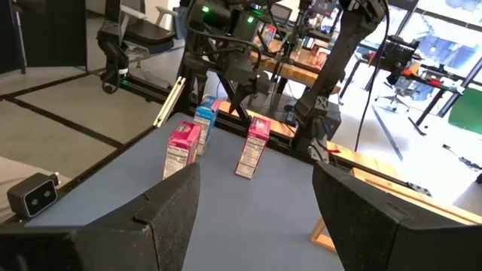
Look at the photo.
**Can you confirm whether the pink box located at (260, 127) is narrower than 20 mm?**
no

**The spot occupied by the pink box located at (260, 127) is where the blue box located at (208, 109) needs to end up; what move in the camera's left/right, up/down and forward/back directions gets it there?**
109 mm right / 38 mm down / 2 mm back

